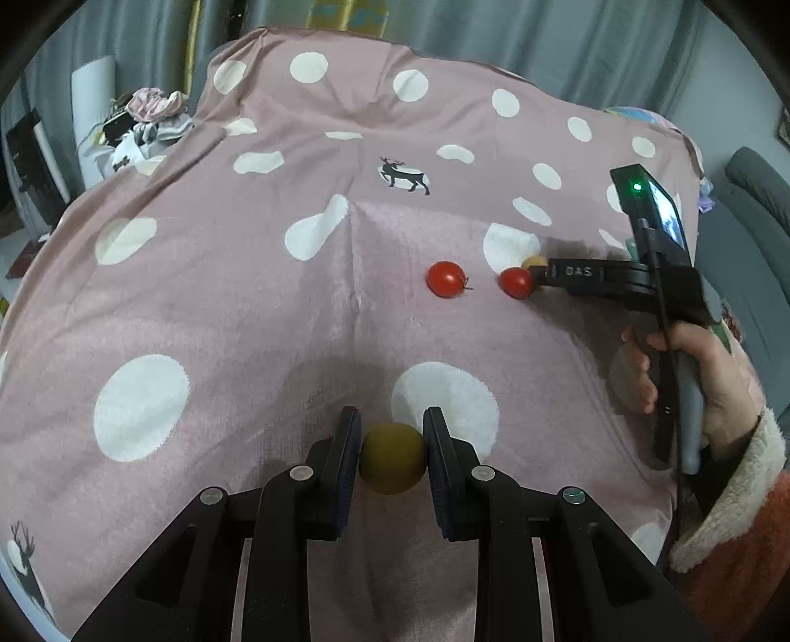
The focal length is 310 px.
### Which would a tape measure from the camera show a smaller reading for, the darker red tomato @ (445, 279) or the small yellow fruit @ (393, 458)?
the small yellow fruit

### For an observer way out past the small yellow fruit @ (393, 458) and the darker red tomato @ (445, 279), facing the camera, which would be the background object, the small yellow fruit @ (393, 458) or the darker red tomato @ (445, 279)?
the small yellow fruit

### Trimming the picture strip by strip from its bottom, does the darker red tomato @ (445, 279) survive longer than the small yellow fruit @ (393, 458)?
yes

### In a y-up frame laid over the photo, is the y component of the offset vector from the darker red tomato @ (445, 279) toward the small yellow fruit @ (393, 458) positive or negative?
negative

